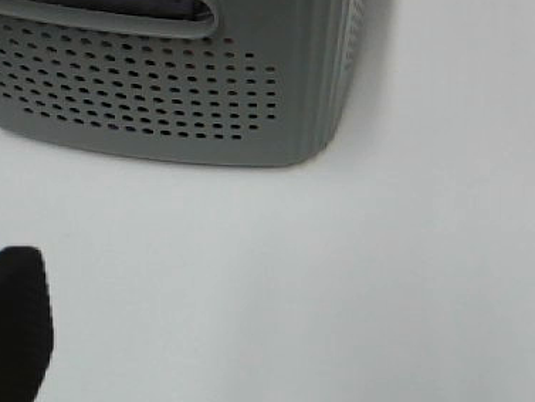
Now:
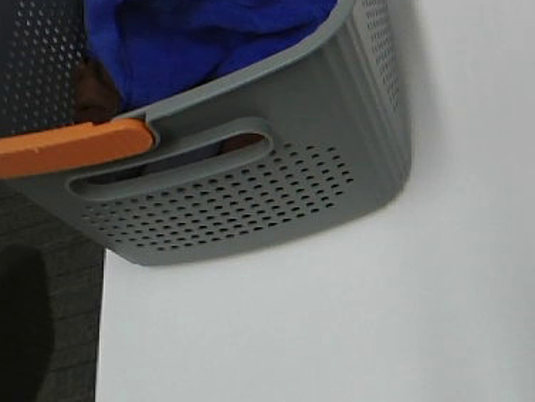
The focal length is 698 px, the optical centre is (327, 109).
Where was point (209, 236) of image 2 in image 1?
[89, 117]
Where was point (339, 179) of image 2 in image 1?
[261, 111]
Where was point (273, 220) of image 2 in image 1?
[168, 128]
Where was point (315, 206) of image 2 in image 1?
[221, 132]
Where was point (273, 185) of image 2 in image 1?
[189, 83]
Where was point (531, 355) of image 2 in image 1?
[385, 368]
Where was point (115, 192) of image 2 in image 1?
[10, 8]
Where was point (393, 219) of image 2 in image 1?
[294, 182]
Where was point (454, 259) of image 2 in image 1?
[342, 244]
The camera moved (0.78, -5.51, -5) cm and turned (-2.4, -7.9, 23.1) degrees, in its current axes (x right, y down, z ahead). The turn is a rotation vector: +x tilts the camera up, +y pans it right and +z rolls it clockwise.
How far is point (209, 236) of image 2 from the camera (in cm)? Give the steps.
Match in image 1: (89, 117)
Lens distortion: small
Without the rotation = (89, 117) rotated by (2.4, 7.9, -23.1) degrees = (206, 159)
Disparity in y = 159 - 236 = -77 px
Pixels from centre = 159 - 109 = 50 px
Depth = (focal length × move down - pixels from centre × move ahead) / disparity = (698 × (-5.51) - 50 × (-5)) / (-77) = (-3845.98 - (-250)) / (-77) = -3595.98 / (-77) = 46.7 cm
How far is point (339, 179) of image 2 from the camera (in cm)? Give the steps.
Match in image 1: (261, 111)
Lens distortion: small
Without the rotation = (261, 111) rotated by (2.4, 7.9, -23.1) degrees = (355, 89)
Disparity in y = 89 - 179 = -90 px
Pixels from centre = 89 - 109 = -20 px
Depth = (focal length × move down - pixels from centre × move ahead) / disparity = (698 × (-5.51) - (-20) × (-5)) / (-90) = (-3845.98 - 100) / (-90) = -3945.98 / (-90) = 43.8 cm
